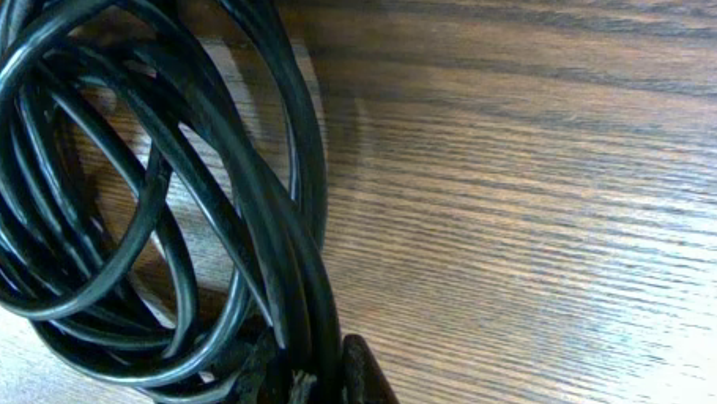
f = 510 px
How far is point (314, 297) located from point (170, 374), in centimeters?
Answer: Straight line: 6.4 cm.
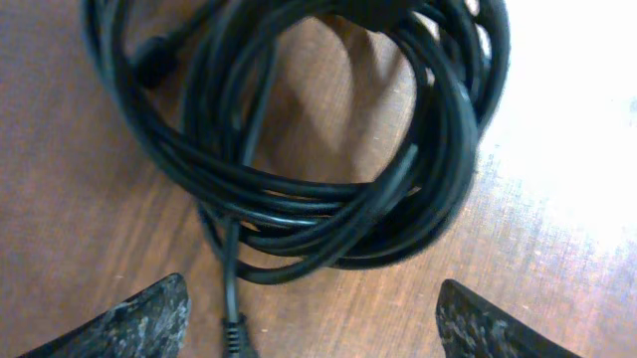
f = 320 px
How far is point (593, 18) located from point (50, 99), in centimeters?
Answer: Straight line: 25.8 cm.
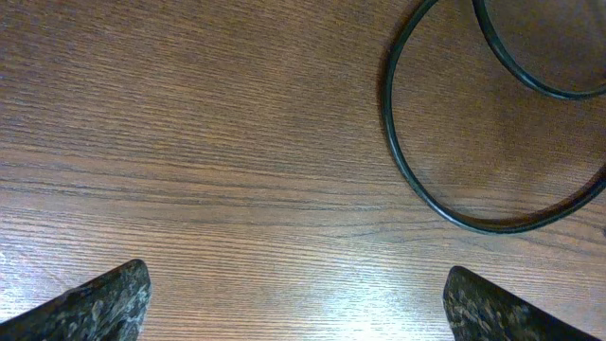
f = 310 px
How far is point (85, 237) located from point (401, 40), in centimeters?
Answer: Straight line: 19.2 cm.
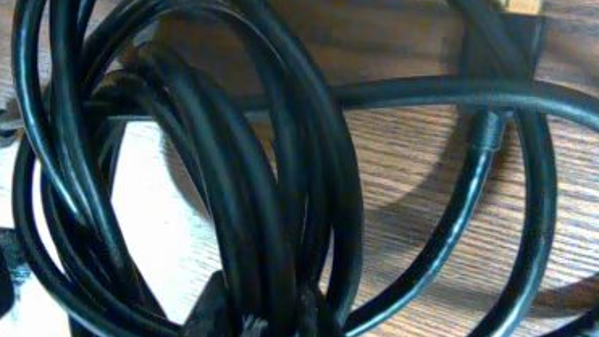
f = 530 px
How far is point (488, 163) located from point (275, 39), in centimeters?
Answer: Straight line: 5.4 cm.
